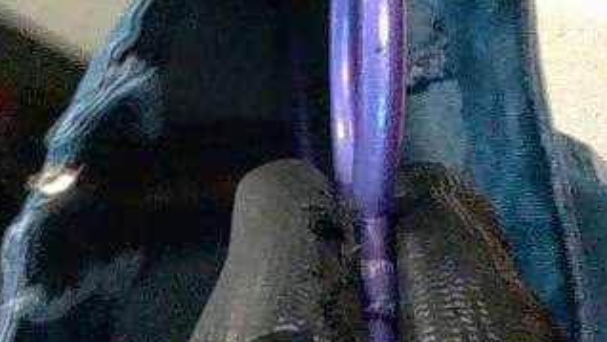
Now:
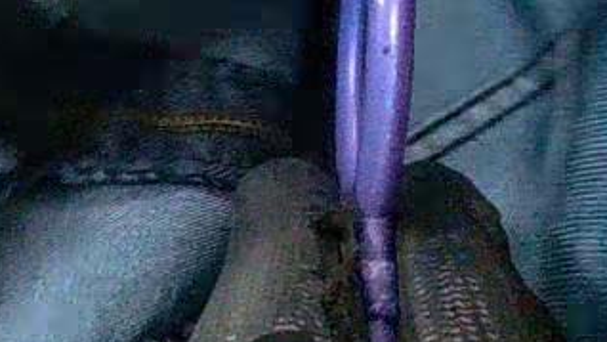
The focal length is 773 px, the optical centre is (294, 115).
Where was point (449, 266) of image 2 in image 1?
on the gripper
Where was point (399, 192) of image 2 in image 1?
on the gripper
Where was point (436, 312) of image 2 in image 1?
on the gripper
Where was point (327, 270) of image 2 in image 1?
on the gripper
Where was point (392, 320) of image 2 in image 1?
on the gripper
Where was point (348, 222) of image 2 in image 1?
on the gripper
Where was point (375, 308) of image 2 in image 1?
on the gripper
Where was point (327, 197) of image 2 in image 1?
on the gripper
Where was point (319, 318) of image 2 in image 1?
on the gripper
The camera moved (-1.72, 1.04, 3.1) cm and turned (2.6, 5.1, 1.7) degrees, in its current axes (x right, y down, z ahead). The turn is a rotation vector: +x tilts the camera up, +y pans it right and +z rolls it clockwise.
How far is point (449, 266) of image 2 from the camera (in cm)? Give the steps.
In image 1: it moves with the camera, so can't triangulate
Depth by eye ≈ 7.0 cm
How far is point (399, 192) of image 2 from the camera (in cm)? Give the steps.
In image 1: it moves with the camera, so can't triangulate
Depth by eye ≈ 7.8 cm
